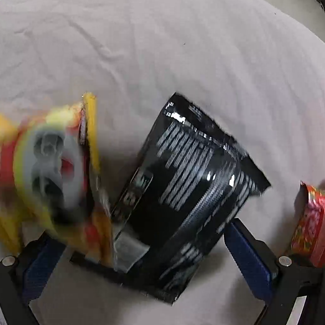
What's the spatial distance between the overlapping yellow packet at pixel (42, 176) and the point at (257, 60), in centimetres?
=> ~14.6 centimetres
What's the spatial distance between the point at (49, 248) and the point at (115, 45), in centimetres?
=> ~11.5 centimetres
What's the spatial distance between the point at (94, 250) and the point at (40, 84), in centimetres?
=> ~9.5 centimetres
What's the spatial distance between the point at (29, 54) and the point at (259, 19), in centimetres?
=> ~17.0 centimetres
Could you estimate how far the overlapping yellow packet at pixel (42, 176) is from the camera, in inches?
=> ~2.3 inches
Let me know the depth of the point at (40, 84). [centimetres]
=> ~9.1 centimetres
